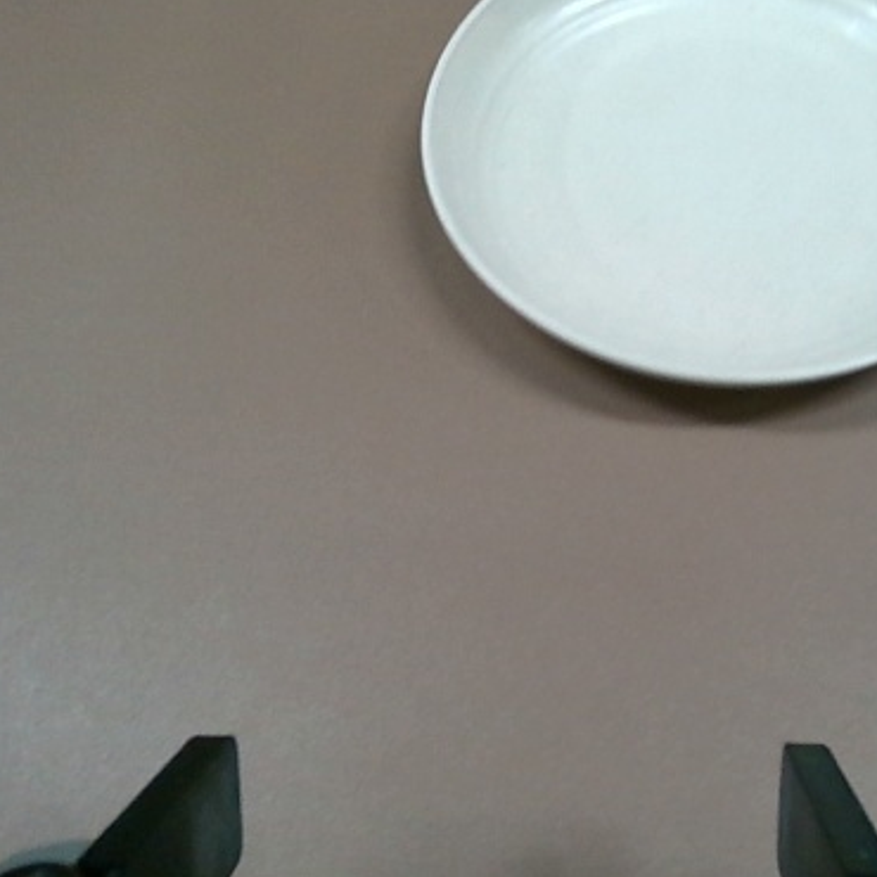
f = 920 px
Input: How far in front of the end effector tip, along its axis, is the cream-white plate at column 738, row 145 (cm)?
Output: The gripper's remaining advance to be level with the cream-white plate is 16.5 cm.
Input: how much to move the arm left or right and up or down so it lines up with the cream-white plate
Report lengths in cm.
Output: The alignment correction needed for the cream-white plate in the gripper frame is 6.8 cm right and 15.0 cm up.
